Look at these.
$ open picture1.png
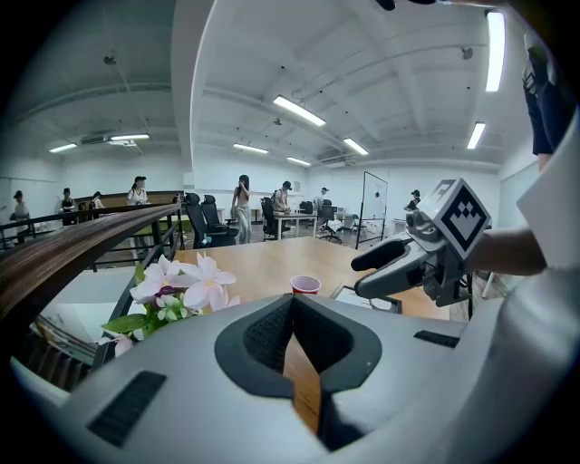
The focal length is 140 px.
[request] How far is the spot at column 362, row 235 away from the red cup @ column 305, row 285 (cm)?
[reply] About 504 centimetres, straight-line.
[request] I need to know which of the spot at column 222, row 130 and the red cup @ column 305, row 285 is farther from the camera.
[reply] I think the spot at column 222, row 130.
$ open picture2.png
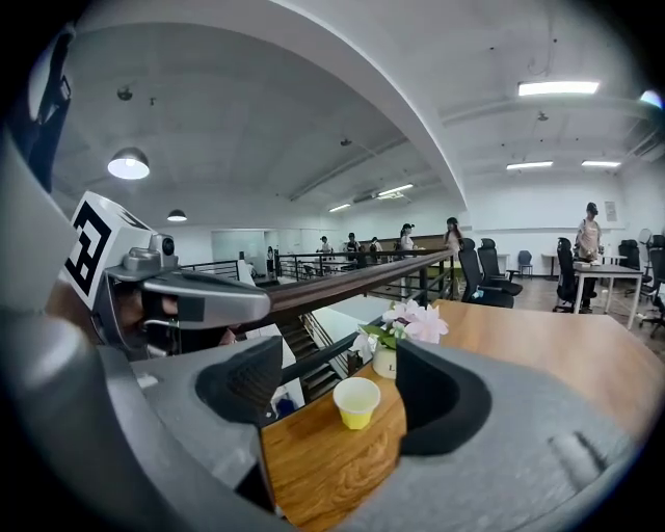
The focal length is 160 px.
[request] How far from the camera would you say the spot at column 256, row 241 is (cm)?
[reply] Around 555 centimetres.
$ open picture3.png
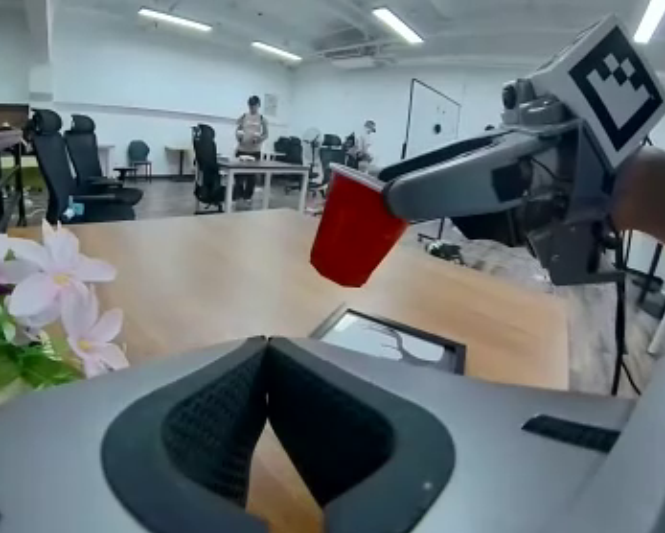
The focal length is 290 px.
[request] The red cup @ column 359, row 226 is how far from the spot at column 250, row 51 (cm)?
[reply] Roughly 687 centimetres.
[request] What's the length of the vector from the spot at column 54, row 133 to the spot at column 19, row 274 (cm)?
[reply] About 205 centimetres.
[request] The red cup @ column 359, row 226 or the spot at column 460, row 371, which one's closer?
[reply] The red cup @ column 359, row 226, it seems.
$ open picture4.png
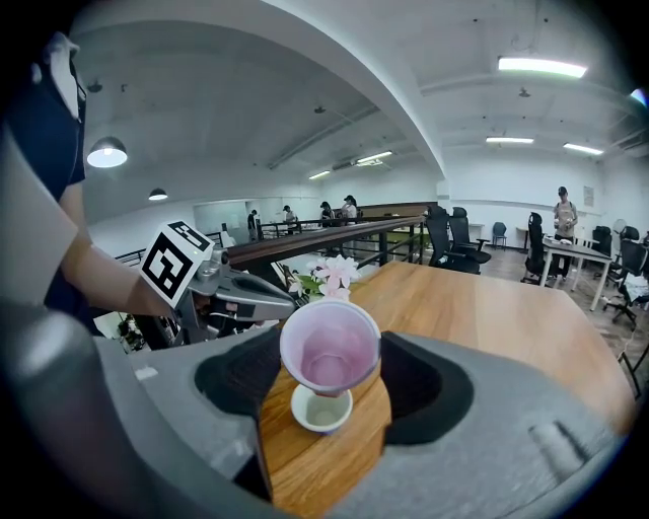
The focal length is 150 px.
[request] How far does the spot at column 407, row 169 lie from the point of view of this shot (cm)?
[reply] That's 474 centimetres.
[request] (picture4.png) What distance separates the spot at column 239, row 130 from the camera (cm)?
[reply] Approximately 287 centimetres.
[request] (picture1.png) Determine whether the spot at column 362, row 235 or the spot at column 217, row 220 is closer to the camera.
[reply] The spot at column 217, row 220 is closest.
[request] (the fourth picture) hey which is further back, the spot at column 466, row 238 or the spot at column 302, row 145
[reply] That would be the spot at column 302, row 145.
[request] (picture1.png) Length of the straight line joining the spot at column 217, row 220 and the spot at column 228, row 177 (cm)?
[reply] About 338 centimetres.
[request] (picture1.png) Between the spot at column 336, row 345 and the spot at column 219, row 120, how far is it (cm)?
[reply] Straight line: 490 centimetres.
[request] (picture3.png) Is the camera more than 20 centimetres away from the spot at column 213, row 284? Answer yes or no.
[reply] Yes
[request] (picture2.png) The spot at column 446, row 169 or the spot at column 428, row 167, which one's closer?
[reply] The spot at column 446, row 169 is the nearer one.
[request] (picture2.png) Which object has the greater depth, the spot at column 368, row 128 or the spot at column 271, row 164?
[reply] I think the spot at column 271, row 164.
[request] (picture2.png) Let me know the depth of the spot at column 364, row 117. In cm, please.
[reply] It's 218 centimetres away.
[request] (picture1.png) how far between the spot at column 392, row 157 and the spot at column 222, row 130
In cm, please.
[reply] Roughly 602 centimetres in a straight line.
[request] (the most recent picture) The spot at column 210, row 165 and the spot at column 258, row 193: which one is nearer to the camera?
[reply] That's the spot at column 210, row 165.
